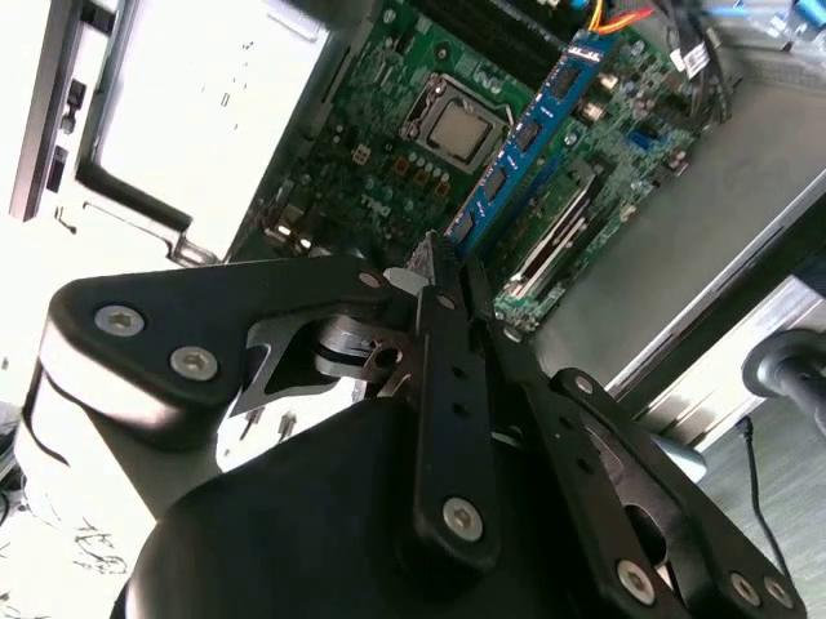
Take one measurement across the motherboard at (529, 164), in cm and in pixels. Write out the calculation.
True size ~ 25.3 cm
Opposite edges: (331, 98), (642, 202)
Apparent size = sqrt((642 - 331)**2 + (202 - 98)**2) = 328 px
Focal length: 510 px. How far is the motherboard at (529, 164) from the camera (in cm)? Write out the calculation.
Distance = focal length * true size / apparent size = 510 * 25.3 / 328 = 39.3 cm
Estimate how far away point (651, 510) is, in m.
0.10
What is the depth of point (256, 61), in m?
0.23
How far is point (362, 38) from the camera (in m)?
0.35
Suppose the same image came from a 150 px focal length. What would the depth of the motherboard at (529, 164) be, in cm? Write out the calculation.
Distance = focal length * true size / apparent size = 150 * 25.3 / 328 = 11.6 cm
